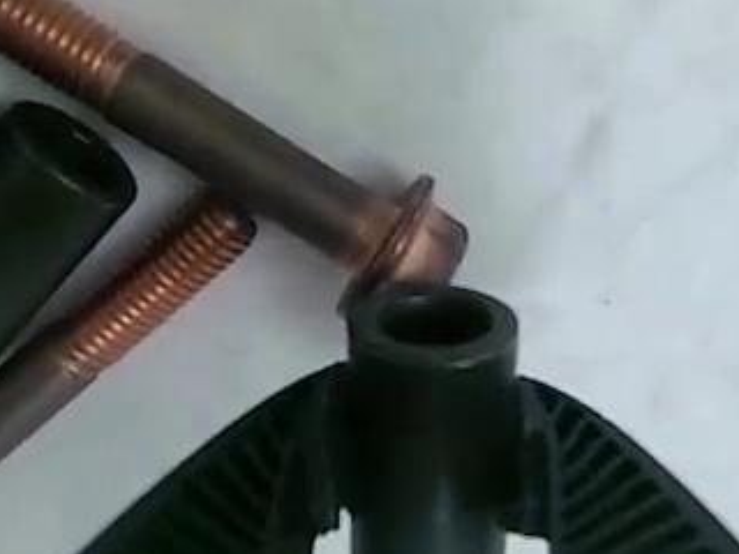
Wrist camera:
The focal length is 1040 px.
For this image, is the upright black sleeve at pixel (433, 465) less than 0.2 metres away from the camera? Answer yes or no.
Yes.
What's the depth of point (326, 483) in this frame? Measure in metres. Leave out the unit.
0.120
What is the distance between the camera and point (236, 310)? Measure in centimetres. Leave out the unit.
14.3
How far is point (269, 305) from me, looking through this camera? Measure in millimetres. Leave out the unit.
143
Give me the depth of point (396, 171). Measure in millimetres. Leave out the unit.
135
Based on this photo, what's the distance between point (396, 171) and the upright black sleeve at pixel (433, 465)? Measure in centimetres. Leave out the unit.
4.0
